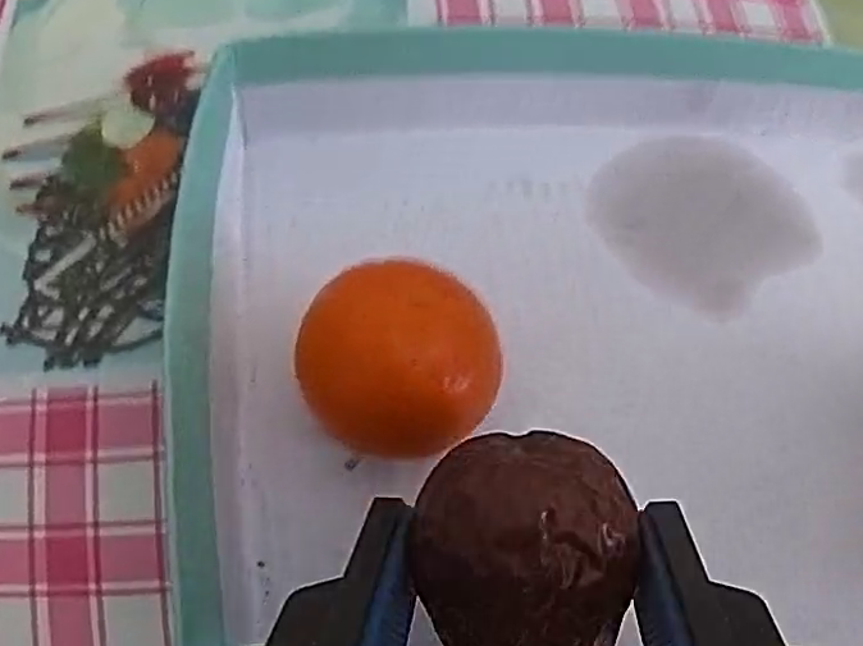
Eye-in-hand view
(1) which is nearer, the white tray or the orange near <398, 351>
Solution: the orange
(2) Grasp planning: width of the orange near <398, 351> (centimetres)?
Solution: 3.5 cm
